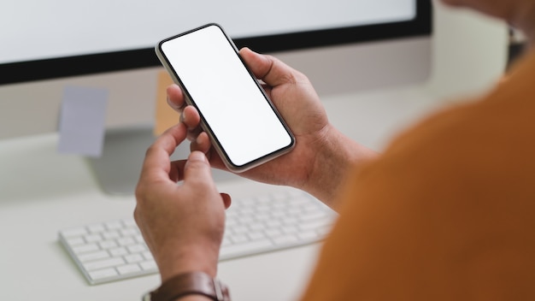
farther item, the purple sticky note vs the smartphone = The purple sticky note.
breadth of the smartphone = 0.059 metres.
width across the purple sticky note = 0.047 metres.
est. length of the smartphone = 0.139 metres.
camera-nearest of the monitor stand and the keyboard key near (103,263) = The keyboard key.
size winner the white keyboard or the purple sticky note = The white keyboard.
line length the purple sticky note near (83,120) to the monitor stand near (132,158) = 0.080 metres.
